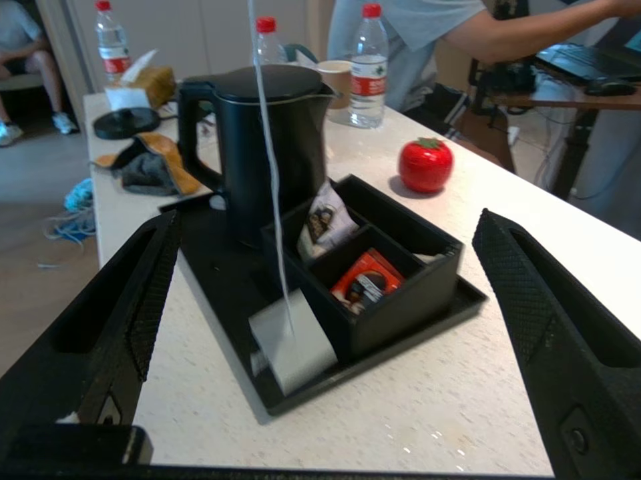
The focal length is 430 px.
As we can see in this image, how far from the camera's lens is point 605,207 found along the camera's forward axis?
1.693m

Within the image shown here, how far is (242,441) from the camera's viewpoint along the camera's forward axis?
1.103 feet

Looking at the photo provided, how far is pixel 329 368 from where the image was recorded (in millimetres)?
382

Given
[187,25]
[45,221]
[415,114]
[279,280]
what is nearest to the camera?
[279,280]

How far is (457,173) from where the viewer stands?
686 mm

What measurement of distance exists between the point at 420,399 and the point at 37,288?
192.7 centimetres

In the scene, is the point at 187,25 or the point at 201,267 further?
the point at 187,25

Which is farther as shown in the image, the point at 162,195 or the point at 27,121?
the point at 27,121

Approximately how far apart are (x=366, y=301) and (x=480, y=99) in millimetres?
1091

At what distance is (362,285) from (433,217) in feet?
0.734

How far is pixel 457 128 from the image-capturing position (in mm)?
1394

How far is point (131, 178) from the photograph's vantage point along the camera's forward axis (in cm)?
66.6

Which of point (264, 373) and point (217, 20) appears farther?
point (217, 20)

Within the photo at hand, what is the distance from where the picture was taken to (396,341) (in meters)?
0.399

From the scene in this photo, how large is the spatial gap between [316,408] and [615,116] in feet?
5.525

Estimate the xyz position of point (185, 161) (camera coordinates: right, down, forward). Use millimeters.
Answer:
(-178, -104, 558)

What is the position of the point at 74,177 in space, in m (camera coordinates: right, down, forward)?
(-1.535, -0.393, 2.598)

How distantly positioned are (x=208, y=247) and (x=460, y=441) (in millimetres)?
358

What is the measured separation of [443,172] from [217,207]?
0.320 m

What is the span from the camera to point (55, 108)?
310.1cm

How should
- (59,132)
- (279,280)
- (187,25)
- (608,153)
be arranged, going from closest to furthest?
(279,280), (608,153), (187,25), (59,132)

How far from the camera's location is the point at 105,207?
63.2 centimetres

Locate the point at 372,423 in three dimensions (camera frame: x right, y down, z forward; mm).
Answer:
(42, 148, 348)
